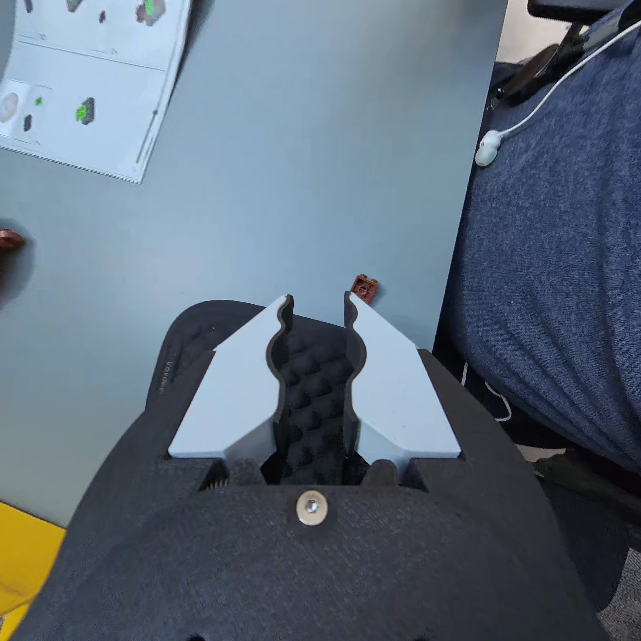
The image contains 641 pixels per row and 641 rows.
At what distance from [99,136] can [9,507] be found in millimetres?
316

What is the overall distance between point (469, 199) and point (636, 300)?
0.381 ft

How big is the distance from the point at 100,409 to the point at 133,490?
21.3cm

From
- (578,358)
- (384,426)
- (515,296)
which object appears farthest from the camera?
(515,296)

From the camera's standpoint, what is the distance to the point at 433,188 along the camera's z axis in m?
0.192

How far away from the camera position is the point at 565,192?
14.3 cm

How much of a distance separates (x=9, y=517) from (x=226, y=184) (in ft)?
1.010

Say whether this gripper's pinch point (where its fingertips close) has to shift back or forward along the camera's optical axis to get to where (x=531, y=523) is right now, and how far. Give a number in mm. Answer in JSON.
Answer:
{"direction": "back", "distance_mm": 102}

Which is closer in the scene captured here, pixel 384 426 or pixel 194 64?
pixel 384 426

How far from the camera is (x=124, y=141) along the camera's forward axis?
0.231 m

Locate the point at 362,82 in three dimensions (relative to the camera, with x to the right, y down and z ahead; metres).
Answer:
(0.032, -0.182, 0.206)

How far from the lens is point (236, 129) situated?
0.218 m

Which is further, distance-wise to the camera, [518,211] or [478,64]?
[478,64]

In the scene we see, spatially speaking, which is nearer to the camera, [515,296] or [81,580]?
[81,580]

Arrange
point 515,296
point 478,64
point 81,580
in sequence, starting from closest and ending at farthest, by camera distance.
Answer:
point 81,580, point 515,296, point 478,64

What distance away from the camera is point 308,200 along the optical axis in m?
0.205

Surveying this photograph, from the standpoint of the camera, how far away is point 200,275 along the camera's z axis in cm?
21.3

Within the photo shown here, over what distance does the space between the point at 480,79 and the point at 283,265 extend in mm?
195

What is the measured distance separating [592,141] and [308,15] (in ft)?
0.746

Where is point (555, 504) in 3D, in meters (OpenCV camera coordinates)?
(0.204, 0.160, 0.234)

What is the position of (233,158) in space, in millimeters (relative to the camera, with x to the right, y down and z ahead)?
(-70, -130, 216)

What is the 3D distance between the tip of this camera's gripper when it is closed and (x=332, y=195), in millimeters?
94

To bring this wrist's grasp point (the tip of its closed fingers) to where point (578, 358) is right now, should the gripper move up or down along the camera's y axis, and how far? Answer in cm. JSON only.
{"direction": "down", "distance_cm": 3.5}

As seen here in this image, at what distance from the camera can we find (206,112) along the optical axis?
22.2 centimetres

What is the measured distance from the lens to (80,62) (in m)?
0.241

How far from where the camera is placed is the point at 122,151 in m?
0.230

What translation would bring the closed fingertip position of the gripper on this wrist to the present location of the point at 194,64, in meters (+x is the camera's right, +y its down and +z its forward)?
(-0.105, -0.202, 0.074)
